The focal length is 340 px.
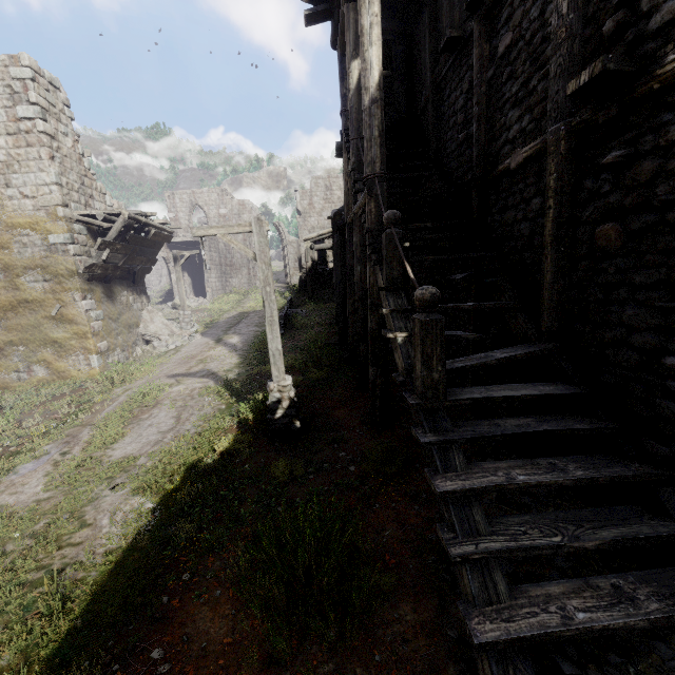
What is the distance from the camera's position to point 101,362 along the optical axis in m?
13.6

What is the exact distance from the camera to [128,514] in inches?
215

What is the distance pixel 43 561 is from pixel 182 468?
7.36 feet

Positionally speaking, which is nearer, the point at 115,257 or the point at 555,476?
the point at 555,476

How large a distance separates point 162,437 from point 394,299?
6272 mm

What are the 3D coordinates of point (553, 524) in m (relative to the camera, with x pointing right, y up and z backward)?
(2.06, -1.79, -3.22)

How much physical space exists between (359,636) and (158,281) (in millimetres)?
72428

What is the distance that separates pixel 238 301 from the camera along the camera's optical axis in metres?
30.1

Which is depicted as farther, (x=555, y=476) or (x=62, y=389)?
(x=62, y=389)

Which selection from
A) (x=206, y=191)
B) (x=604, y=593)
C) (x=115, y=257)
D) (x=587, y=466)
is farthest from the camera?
(x=206, y=191)

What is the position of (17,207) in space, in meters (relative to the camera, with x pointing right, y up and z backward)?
(-11.39, 4.63, -12.01)

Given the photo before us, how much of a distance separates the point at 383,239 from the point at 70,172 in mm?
14094

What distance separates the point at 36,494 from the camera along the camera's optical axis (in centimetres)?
622

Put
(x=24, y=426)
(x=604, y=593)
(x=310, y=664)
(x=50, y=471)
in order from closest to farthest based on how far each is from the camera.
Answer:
(x=604, y=593)
(x=310, y=664)
(x=50, y=471)
(x=24, y=426)

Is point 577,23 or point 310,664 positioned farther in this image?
point 577,23

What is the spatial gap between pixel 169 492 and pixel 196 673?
10.4ft

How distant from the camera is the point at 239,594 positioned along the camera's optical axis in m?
3.70

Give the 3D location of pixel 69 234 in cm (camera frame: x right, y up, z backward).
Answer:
(-986, 378, -1240)

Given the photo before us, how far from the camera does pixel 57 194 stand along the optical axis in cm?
1214

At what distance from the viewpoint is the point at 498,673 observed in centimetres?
254

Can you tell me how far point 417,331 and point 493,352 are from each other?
1.56m

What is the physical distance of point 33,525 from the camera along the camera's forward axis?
536cm

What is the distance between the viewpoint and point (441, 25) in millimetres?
7992
